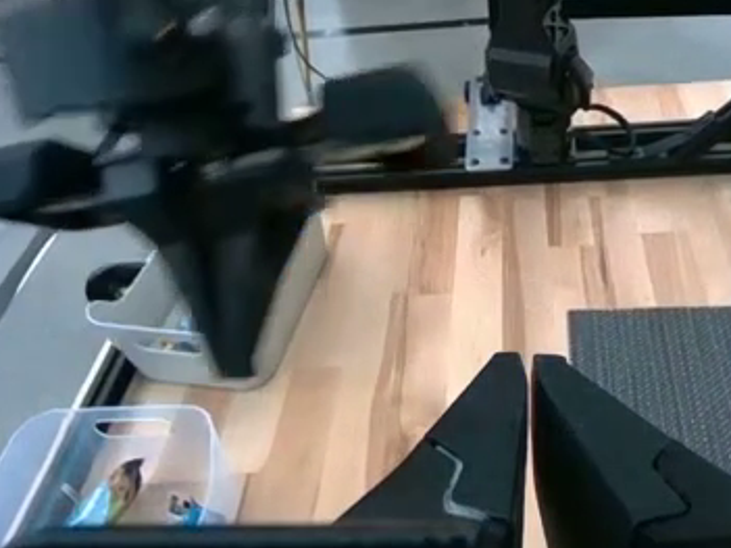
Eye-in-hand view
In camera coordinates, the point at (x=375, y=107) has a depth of 9in.
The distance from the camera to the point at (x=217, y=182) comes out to 10in.
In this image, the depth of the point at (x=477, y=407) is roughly 3in.
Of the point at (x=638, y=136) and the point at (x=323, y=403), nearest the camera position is the point at (x=323, y=403).
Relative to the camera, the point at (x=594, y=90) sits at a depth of 30in.
